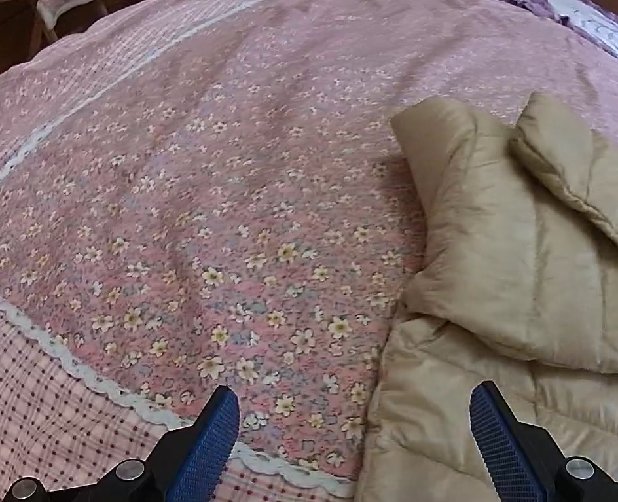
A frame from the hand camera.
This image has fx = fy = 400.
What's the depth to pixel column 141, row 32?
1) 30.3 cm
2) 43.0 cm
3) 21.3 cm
2
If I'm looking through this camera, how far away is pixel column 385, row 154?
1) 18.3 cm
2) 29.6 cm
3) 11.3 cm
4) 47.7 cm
2
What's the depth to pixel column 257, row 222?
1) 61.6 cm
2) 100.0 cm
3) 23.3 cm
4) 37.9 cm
3
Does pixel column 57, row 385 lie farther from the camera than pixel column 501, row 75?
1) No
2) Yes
1
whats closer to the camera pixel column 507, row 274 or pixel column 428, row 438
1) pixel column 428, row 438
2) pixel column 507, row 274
1
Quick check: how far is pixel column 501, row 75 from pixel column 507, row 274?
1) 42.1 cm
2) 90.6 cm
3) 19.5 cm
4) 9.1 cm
1
